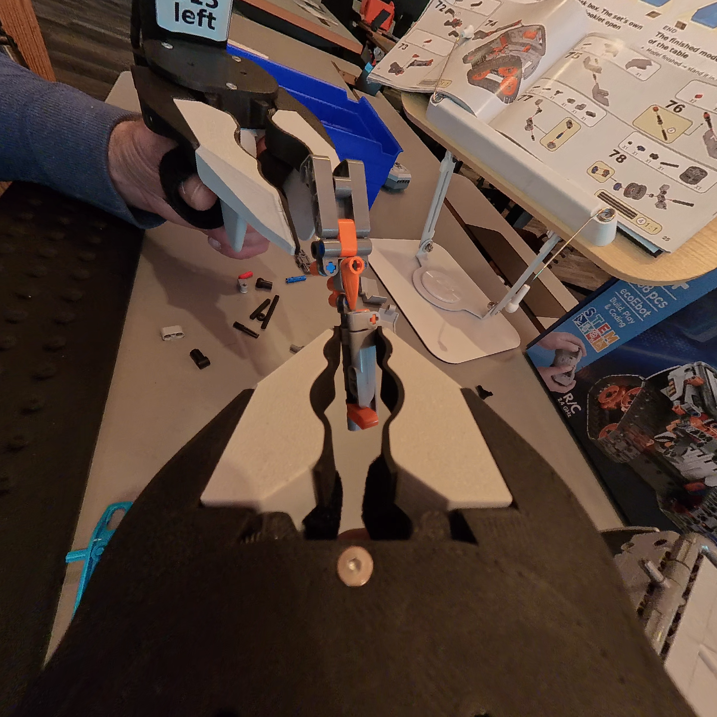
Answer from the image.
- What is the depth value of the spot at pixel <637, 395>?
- 28.3 centimeters.
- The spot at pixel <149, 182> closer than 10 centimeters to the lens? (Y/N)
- N
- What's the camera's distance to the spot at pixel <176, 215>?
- I'd say 23.8 centimeters.
